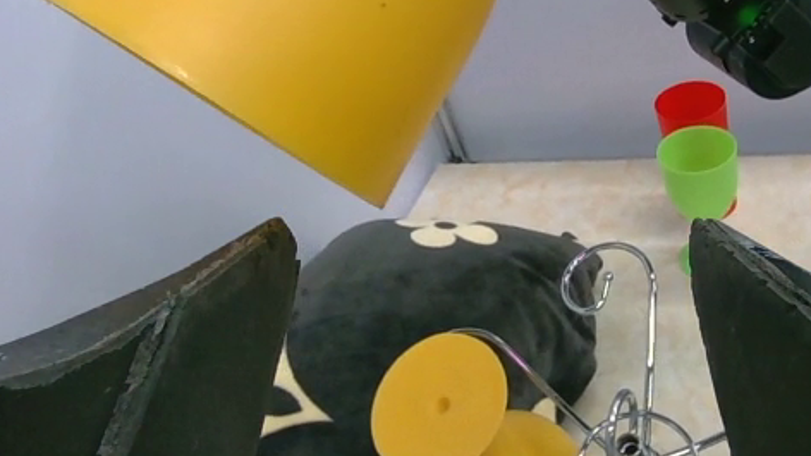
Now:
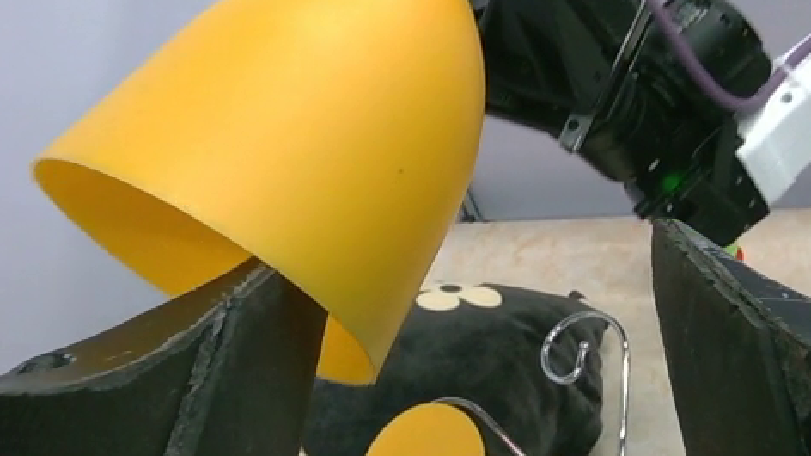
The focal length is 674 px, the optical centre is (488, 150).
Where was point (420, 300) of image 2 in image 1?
[414, 236]
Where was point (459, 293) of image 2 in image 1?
[454, 230]
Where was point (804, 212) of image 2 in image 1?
[798, 157]
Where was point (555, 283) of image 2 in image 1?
[546, 223]
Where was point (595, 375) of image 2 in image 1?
[589, 315]
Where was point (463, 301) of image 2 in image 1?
[458, 238]
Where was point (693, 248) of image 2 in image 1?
on the gripper
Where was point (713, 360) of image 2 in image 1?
on the gripper
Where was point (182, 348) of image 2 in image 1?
on the gripper
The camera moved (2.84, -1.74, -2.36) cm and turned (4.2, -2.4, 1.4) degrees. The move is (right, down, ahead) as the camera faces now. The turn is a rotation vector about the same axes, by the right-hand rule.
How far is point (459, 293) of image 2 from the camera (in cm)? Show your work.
In image 1: (454, 230)
Lens distortion: small
Corrected for the turn = (454, 230) rotated by (-4.2, 2.4, -1.4) degrees = (485, 281)
Disparity in x = 485 - 459 = 26 px
Pixels from centre = 485 - 488 = -3 px
Depth = (focal length * move right - pixels from centre * move ahead) / disparity = (674 * 2.84 - (-3) * (-2.36)) / 26 = (1914.16 - 7.08) / 26 = 1907.08 / 26 = 73.3 cm
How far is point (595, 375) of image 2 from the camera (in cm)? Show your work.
In image 1: (589, 315)
Lens distortion: small
Corrected for the turn = (589, 315) rotated by (-4.2, 2.4, -1.4) degrees = (625, 367)
Disparity in x = 625 - 595 = 30 px
Pixels from centre = 625 - 488 = 137 px
Depth = (focal length * move right - pixels from centre * move ahead) / disparity = (674 * 2.84 - 137 * (-2.36)) / 30 = (1914.16 - (-323.32)) / 30 = 2237.48 / 30 = 74.6 cm
